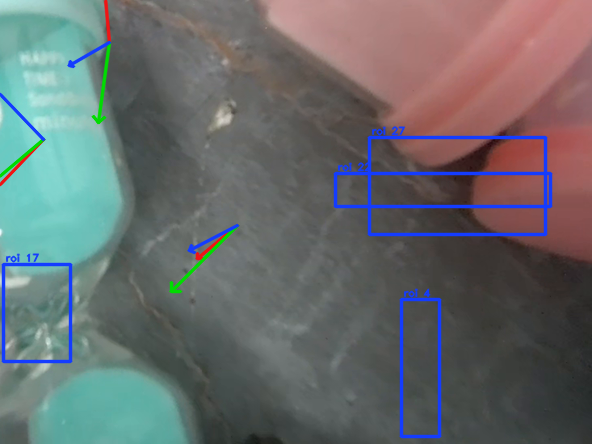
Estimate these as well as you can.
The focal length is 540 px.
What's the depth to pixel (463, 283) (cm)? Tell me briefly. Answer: The range from the camera to pixel (463, 283) is 12.0cm.
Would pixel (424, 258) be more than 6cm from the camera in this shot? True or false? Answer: True
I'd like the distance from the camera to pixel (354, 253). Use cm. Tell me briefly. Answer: From the lens, pixel (354, 253) is about 11.5cm away.
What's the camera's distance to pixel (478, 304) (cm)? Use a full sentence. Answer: The distance from the camera to pixel (478, 304) comes out to 12.1cm.
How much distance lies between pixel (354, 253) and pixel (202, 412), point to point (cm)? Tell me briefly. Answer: As the crow flies, pixel (354, 253) to pixel (202, 412) is 4.0cm.
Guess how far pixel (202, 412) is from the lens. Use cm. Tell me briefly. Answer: The camera sees pixel (202, 412) at a depth of 10.4cm.
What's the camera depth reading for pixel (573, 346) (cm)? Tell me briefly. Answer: Measured from the camera, pixel (573, 346) is 12.4cm away.
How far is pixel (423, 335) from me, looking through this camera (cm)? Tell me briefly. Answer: Along the camera's viewing axis, pixel (423, 335) is 11.7cm out.
